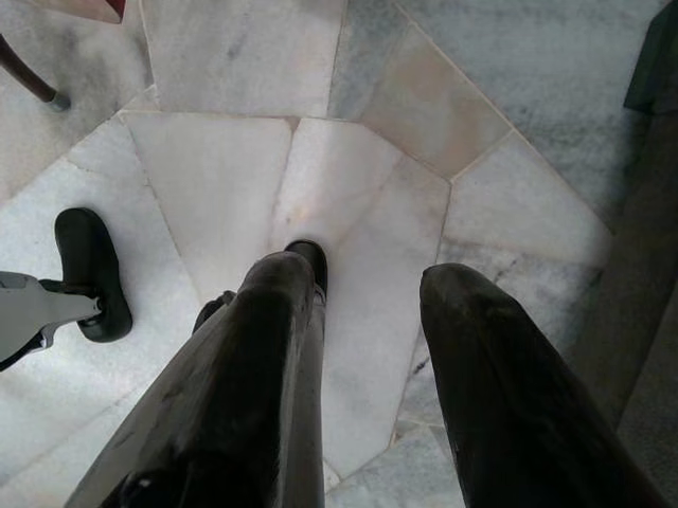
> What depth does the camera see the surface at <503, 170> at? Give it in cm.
62.6 centimetres
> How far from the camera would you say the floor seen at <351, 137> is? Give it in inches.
24.2 inches
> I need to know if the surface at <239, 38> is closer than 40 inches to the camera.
yes
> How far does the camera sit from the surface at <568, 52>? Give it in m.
0.597 metres
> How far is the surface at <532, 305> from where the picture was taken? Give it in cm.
65.7 centimetres
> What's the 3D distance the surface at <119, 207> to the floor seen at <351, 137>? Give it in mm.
355 millimetres
